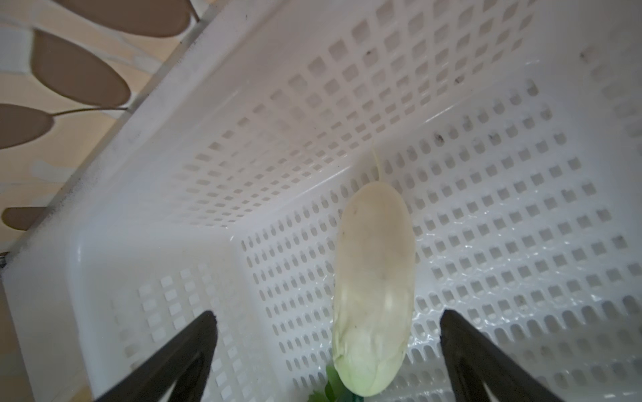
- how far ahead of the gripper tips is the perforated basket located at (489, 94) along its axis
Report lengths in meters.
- 0.094 m.
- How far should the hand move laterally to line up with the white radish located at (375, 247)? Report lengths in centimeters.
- Right by 3.0 cm.
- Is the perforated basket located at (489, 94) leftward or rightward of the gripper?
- Right.
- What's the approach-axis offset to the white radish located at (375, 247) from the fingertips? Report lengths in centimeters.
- 4.7 cm.
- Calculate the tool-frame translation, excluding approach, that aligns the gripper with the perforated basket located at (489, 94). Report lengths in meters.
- Right by 0.104 m and up by 0.077 m.
